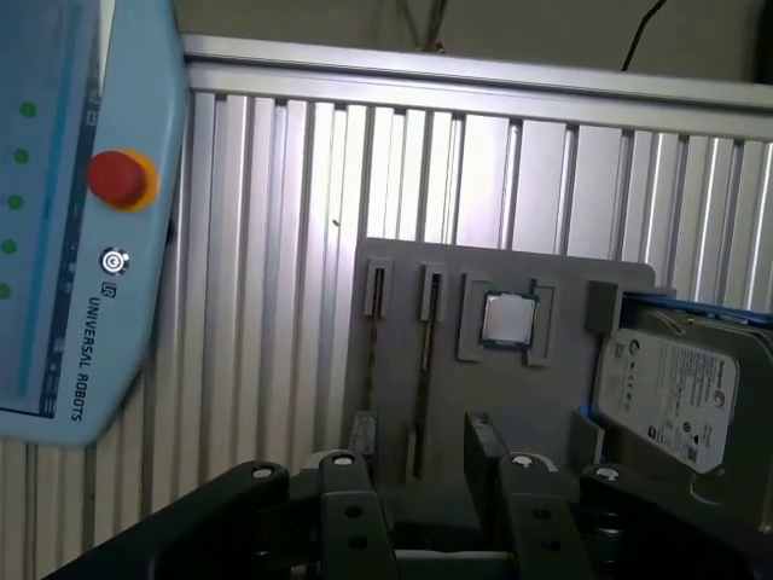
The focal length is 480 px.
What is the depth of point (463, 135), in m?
0.323
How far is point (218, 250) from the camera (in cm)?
32.3
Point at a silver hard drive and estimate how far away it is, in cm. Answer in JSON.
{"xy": [672, 393], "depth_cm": 25.0}
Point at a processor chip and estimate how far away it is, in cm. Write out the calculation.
Position in the image: (509, 318)
Endpoints: (504, 346), (512, 294)
Size in the image = sqrt((512 - 504)^2 + (346 - 294)^2) = 53 px
Actual size ≈ 3.5 cm
Depth = focal length * actual size / size in the image = 480 * 3.5 / 53 = 31.7 cm
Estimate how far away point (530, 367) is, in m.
0.329
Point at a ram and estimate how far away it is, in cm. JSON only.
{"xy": [424, 376], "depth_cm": 32.4}
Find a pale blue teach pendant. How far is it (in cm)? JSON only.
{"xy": [74, 206], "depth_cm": 28.6}
